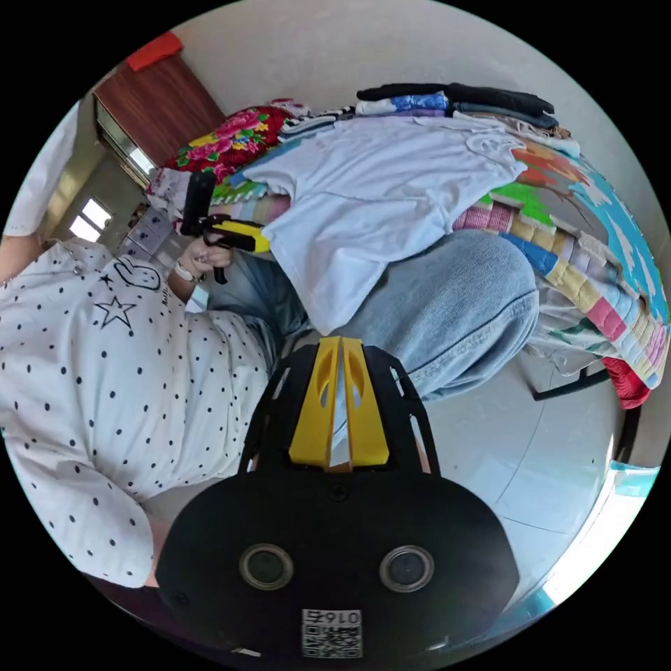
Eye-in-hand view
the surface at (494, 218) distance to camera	7.2 in.
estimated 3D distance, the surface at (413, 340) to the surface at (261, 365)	10.1 in.
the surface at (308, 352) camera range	4.0 in.
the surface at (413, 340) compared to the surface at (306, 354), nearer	The surface at (306, 354).
